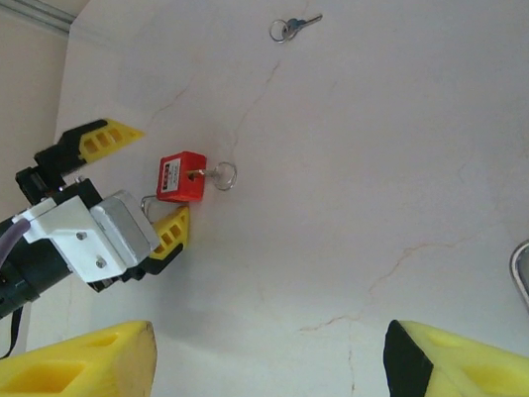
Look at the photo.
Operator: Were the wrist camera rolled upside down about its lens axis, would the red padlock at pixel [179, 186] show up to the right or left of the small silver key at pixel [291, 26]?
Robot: Right.
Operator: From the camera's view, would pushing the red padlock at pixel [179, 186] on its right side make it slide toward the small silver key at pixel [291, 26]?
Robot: No.
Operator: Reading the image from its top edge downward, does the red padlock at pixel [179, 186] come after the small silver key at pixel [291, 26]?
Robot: Yes.
